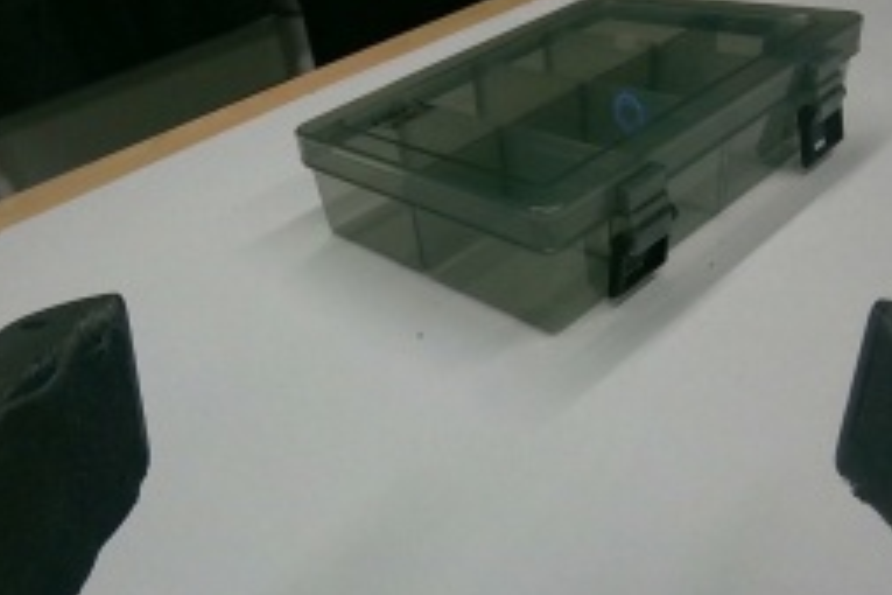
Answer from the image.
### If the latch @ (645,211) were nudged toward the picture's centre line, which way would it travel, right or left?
left

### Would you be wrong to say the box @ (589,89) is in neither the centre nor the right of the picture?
yes

